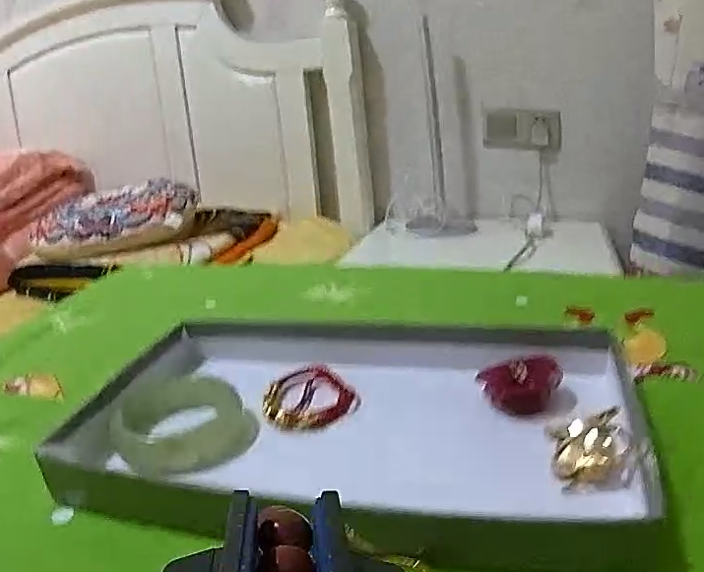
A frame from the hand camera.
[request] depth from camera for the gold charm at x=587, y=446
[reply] 26.2 cm.
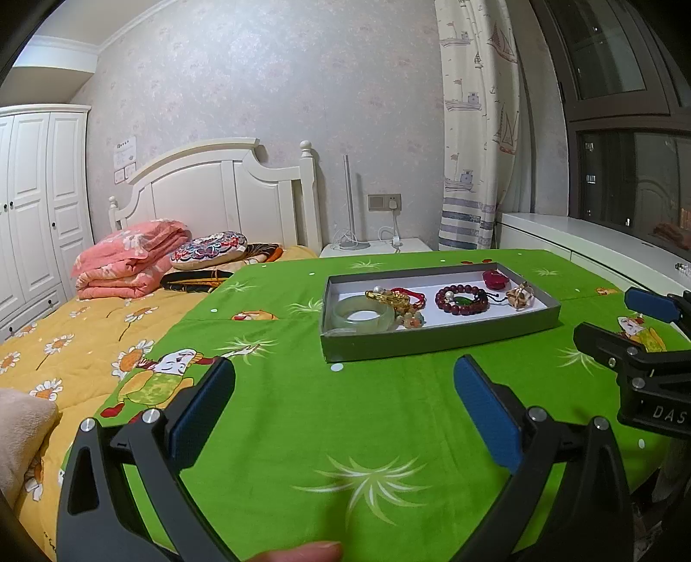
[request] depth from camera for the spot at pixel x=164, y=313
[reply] 76.1 cm.
